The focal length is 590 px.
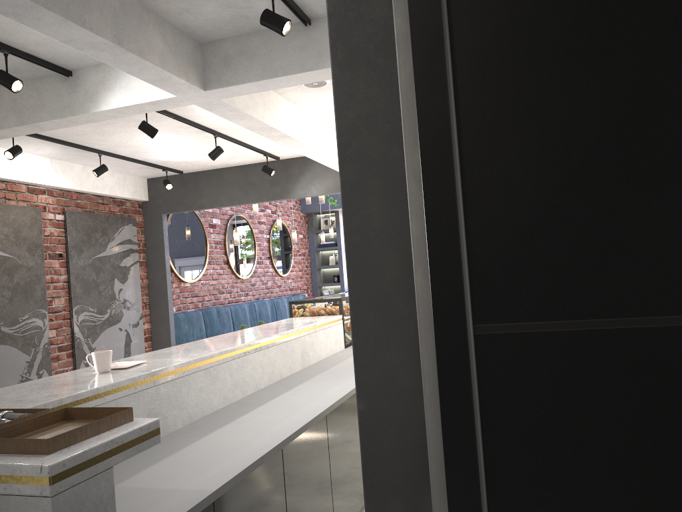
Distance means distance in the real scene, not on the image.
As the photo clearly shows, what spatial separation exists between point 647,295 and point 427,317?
0.34m

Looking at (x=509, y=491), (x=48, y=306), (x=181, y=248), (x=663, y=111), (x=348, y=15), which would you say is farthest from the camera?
(x=181, y=248)

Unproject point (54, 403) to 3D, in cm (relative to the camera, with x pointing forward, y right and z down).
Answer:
(207, -100, 49)

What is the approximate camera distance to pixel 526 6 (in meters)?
0.96

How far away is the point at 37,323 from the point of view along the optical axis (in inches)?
240

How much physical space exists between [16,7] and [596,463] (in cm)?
265

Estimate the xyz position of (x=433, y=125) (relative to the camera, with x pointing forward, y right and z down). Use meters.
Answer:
(0.99, 0.15, -0.23)

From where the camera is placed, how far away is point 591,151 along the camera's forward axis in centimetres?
93

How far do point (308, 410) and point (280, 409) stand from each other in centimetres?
16

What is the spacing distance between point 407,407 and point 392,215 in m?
0.34

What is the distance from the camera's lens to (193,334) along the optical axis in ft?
28.2

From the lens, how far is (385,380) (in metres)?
1.05

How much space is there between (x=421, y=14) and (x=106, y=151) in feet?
19.4

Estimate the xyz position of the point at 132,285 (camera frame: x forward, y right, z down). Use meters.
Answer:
(7.61, -2.68, 0.30)

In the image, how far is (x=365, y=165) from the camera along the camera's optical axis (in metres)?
1.06

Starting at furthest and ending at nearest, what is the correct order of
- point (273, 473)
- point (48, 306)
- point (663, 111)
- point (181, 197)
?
point (181, 197), point (48, 306), point (273, 473), point (663, 111)

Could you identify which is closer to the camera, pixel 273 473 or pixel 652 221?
pixel 652 221

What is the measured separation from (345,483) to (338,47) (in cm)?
288

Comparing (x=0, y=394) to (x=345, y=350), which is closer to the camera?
(x=0, y=394)

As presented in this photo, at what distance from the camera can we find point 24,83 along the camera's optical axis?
4.07 m

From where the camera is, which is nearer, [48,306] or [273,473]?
[273,473]

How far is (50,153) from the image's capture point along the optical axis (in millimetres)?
6145

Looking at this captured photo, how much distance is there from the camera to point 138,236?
25.9 ft
